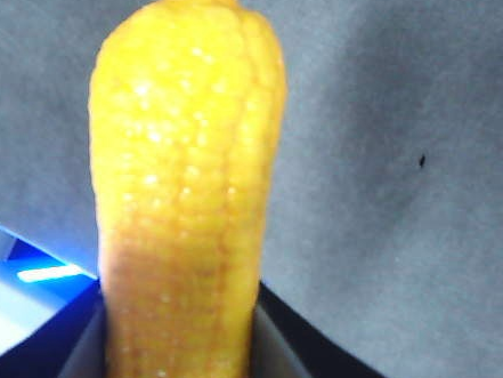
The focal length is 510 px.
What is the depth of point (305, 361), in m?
0.090
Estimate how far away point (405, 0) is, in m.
0.261
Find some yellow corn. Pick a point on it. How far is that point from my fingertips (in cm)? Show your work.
Where the fingertips would meet: pixel (187, 315), depth ≈ 12.3 cm
Yellow corn: pixel (188, 79), depth ≈ 9.3 cm
Forward = object depth - fingertip depth = 9.3 - 12.3 = -3.0 cm
Right of the fingertips ≈ 0.0 cm
Down from the fingertips ≈ -5.0 cm
Total distance = √(forward² + right² + down²) = √((-3.0)² + 0.0² + (-5.0)²) = 5.8 cm
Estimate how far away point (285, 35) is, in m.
0.272
